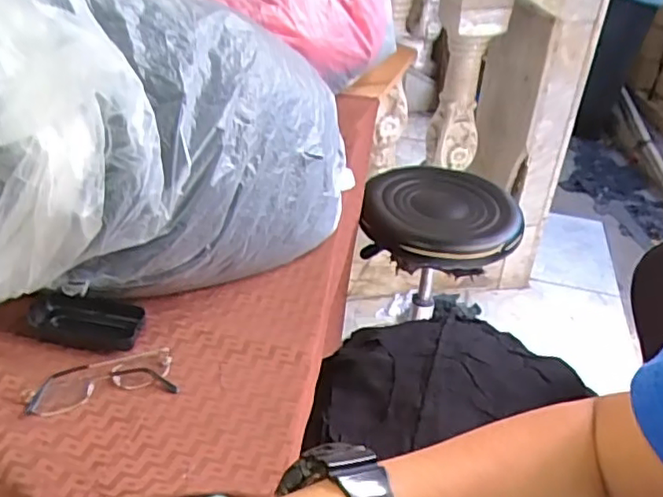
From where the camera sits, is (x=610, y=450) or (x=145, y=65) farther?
(x=145, y=65)

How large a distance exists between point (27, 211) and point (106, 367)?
0.160 meters

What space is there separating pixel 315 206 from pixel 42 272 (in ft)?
1.006

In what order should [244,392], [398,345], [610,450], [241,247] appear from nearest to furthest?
[610,450], [244,392], [241,247], [398,345]

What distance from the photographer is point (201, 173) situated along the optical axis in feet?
1.774

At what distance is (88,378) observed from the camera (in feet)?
1.785

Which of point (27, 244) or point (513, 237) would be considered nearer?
point (27, 244)

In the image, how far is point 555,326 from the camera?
1645 mm

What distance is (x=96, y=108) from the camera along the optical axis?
0.488 m

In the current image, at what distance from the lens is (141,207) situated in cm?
49.6

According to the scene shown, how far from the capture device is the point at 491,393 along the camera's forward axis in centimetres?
73.0

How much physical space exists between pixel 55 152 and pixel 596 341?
1537 millimetres

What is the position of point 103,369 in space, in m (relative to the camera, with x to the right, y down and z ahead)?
(-0.209, 0.111, 0.550)

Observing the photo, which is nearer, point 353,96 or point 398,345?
point 398,345

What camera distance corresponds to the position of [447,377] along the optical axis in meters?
0.733

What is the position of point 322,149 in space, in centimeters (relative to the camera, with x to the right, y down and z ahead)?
(-1.1, -11.4, 69.2)

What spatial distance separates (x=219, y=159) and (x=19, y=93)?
17.2 centimetres

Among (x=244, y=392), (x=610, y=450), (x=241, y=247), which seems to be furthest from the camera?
(x=241, y=247)

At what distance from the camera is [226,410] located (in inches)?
21.25

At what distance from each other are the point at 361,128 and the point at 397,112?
0.507 meters

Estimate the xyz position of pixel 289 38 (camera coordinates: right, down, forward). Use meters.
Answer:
(-0.063, -0.315, 0.906)

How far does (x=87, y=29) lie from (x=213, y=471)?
1.211 feet

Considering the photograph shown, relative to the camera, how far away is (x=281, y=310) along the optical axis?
65.3 centimetres
